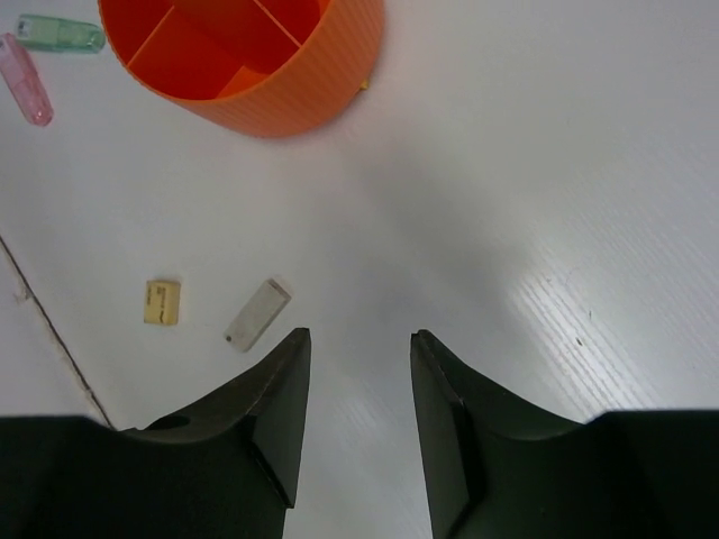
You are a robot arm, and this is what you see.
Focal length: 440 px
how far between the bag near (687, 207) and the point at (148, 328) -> not in the image
At which pixel can you see an oblong pale block, and how far away, in centimeters? -> (260, 316), 31.0 cm
